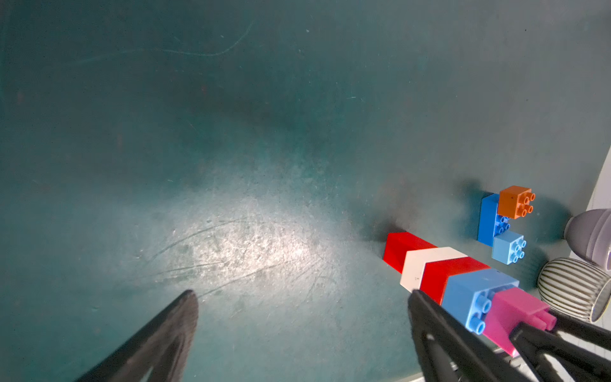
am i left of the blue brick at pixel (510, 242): yes
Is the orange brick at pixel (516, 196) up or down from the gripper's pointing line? down
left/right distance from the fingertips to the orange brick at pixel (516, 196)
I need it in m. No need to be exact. 0.26 m to the right
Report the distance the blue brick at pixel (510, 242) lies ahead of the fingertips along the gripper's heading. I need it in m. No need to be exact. approx. 0.15 m
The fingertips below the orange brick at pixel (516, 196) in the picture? yes
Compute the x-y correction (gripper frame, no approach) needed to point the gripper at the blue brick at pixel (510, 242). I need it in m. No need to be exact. 0.27 m to the right, 0.10 m down
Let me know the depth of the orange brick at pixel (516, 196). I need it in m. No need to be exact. approx. 0.26 m
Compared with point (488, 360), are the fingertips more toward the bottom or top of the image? top
